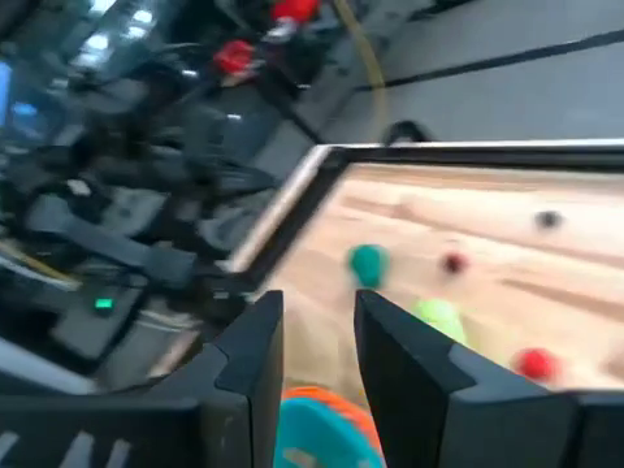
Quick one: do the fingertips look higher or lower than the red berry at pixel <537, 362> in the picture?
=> In the picture, the fingertips appear higher than the red berry at pixel <537, 362>.
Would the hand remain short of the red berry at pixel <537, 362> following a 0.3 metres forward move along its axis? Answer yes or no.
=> No
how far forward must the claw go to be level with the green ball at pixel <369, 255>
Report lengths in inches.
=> 15.4 inches forward.
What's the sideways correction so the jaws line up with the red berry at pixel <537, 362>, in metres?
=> Roughly 0.190 metres to the right for the red berry at pixel <537, 362>.
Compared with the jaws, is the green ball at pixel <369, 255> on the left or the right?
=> For the green ball at pixel <369, 255>, it's right.
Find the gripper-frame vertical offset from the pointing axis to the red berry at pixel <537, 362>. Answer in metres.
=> In the gripper frame, the vertical correction needed to align with the red berry at pixel <537, 362> is 0.154 metres down.
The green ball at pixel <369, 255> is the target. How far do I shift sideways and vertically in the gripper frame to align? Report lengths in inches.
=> In the gripper frame, pointing the fingers straight at the green ball at pixel <369, 255> calls for a shift of 3.8 inches to the right and 6.1 inches down.
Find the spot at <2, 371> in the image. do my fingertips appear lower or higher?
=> The fingertips are higher in the image.
